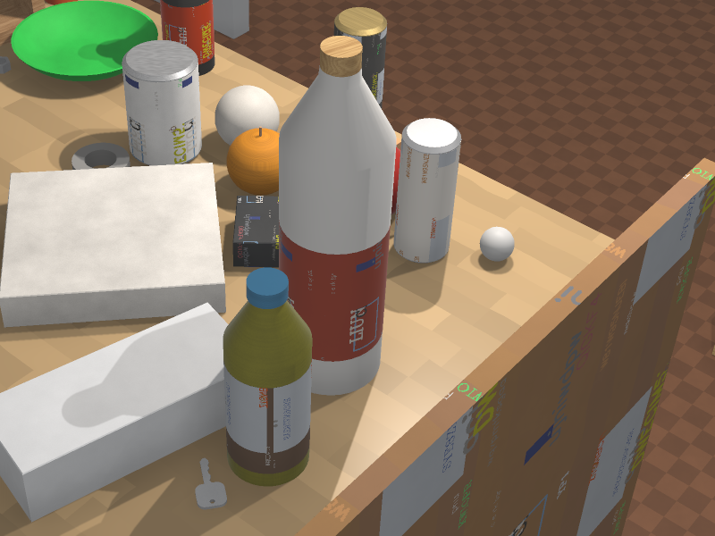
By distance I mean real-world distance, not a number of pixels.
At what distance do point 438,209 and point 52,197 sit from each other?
14.27 inches

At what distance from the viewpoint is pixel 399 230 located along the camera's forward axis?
47.72 inches

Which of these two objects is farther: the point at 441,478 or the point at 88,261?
the point at 88,261

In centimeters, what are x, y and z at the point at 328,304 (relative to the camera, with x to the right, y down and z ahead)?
(-2.3, 2.9, 102.4)

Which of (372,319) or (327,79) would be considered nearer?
(327,79)

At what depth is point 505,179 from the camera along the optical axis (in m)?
2.780

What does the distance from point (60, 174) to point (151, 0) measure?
7.022 ft

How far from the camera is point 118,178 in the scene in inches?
49.11

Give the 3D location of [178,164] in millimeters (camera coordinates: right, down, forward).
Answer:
(-175, -101, 1268)

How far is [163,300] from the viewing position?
1.142 meters

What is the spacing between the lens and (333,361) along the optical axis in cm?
106.5

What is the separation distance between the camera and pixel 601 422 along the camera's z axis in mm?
1211

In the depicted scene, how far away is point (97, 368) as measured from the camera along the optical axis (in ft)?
3.368

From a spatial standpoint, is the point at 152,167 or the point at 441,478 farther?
the point at 152,167

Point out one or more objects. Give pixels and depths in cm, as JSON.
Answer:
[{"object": "can", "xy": [163, 103], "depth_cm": 126.7}, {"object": "bowl", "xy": [81, 38], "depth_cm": 149.6}]

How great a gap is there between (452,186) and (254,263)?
0.198 metres

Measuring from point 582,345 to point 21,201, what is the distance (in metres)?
0.535

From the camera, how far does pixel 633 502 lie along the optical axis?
212.4 centimetres
